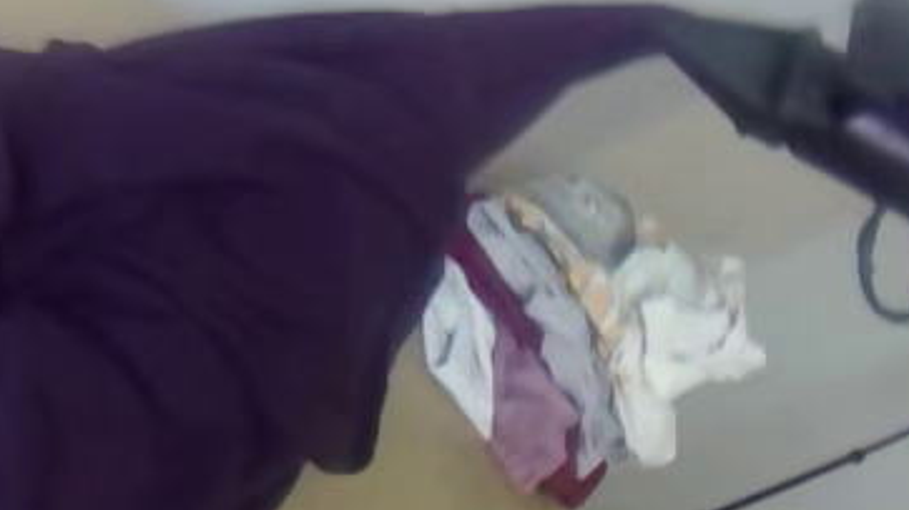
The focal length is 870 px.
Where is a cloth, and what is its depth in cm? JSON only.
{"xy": [518, 257], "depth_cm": 74.0}
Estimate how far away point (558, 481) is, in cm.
80.2
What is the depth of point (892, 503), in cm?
183.8
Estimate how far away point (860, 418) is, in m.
1.929
